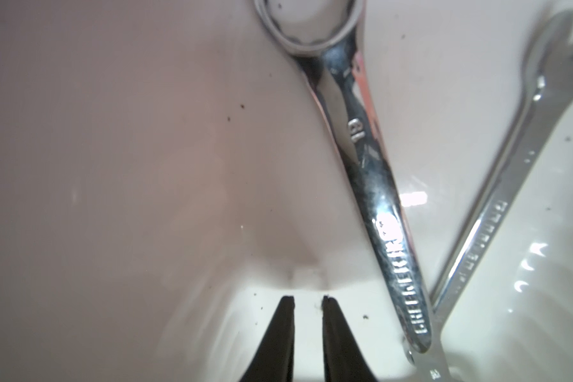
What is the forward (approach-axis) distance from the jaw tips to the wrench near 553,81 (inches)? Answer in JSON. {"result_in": 0.4}
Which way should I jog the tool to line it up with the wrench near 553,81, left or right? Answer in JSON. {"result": "right"}
